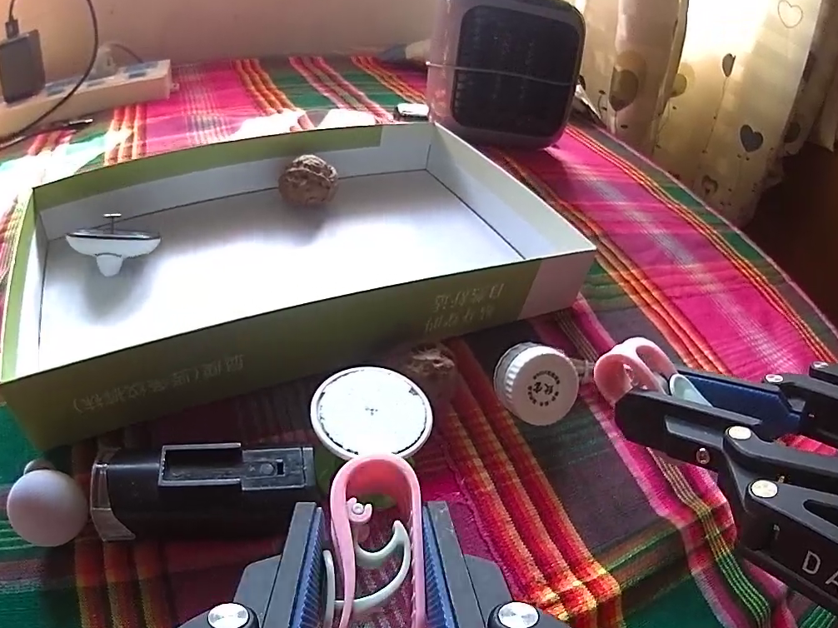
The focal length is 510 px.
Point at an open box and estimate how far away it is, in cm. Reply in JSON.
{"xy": [287, 338], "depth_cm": 16.9}
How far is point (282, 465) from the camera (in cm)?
14.3
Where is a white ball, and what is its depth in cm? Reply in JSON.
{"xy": [47, 506], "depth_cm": 12.3}
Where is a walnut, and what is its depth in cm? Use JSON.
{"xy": [310, 177], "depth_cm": 24.7}
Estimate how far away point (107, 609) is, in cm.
12.5
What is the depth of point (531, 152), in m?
0.371
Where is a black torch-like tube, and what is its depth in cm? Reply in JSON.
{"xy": [204, 488], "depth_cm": 13.1}
